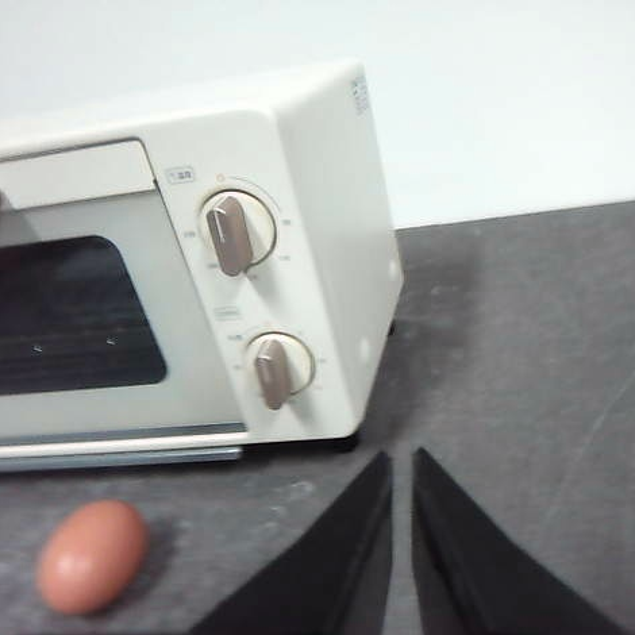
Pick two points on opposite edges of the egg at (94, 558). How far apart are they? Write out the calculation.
Actual size ≈ 4.6 cm
Edge pixels: (60, 524), (125, 589)
Size in pixels = √((125 - 60)² + (589 - 524)²) = 92 px
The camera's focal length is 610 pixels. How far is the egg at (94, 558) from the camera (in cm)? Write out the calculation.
Depth = focal length × actual size / size in pixels = 610 × 4.6 / 92 = 30.5 cm
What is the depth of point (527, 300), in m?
0.510
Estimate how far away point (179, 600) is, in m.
0.294
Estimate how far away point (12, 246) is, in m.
0.310
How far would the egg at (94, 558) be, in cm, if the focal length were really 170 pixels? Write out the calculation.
Depth = focal length × actual size / size in pixels = 170 × 4.6 / 92 = 8.5 cm
